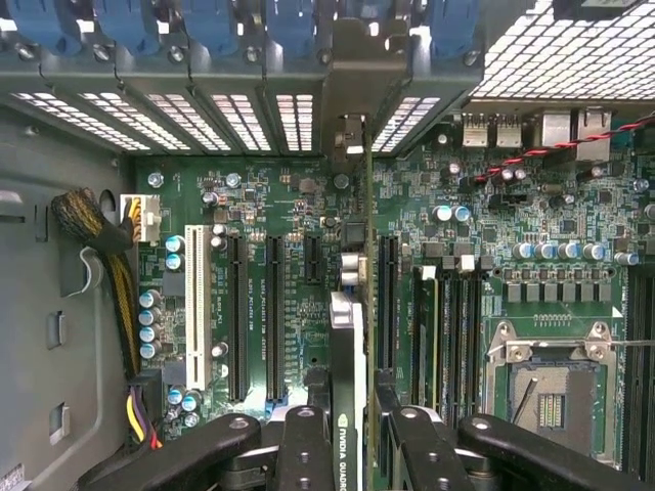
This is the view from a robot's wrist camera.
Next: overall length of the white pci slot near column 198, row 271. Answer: 0.086 m
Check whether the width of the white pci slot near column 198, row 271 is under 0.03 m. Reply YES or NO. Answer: YES
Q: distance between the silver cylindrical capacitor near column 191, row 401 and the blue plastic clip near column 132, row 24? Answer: 0.185 m
